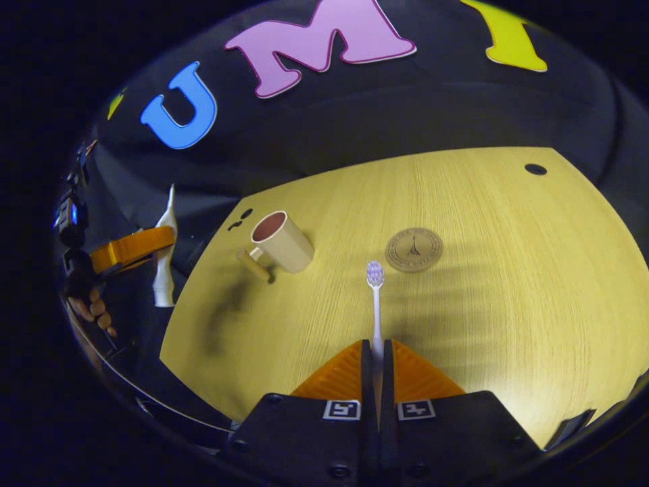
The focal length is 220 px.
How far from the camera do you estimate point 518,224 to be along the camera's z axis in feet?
0.814

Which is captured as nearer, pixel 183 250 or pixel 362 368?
pixel 362 368

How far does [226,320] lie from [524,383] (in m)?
0.510

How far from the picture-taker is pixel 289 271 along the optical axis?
1.327 feet

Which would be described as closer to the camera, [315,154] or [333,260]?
[333,260]

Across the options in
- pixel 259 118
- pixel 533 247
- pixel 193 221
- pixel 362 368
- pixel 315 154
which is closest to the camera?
pixel 362 368

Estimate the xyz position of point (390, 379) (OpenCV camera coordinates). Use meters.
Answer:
(0.028, 0.076, 0.084)

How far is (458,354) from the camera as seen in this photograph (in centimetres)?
18.1

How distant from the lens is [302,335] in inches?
11.76

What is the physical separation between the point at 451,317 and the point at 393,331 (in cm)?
7.6

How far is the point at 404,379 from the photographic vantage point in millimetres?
82

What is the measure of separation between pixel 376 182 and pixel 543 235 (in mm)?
401

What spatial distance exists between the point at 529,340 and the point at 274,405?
26.7 centimetres

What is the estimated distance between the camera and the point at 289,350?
289 millimetres

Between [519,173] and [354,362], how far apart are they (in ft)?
1.721

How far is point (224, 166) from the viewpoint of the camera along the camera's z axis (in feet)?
2.149

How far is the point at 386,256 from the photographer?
0.335m

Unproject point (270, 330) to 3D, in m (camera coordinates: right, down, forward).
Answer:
(-0.096, 0.162, 0.334)

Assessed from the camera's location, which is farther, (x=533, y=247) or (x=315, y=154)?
(x=315, y=154)

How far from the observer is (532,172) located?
0.971 ft

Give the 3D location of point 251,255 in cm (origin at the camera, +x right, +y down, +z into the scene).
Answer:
(-12.6, 2.2, 36.1)

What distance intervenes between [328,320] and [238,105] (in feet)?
1.946

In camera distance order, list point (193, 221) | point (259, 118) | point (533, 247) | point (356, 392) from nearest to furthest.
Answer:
point (356, 392) < point (533, 247) < point (259, 118) < point (193, 221)
